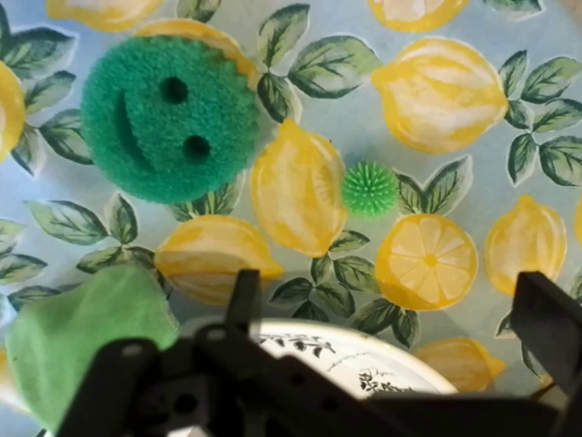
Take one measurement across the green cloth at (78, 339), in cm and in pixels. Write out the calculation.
Physical size ≈ 10.6 cm
Edges: (17, 385), (156, 282)
Size in the image = sqrt((156 - 17)^2 + (385 - 282)^2) = 173 px
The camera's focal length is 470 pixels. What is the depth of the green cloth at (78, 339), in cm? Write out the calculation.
Depth = focal length * physical size / size in the image = 470 * 10.6 / 173 = 28.8 cm
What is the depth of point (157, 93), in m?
0.261
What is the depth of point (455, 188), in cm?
32.8
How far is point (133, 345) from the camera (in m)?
0.108
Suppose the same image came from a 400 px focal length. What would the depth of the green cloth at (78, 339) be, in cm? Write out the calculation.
Depth = focal length * physical size / size in the image = 400 * 10.6 / 173 = 24.5 cm
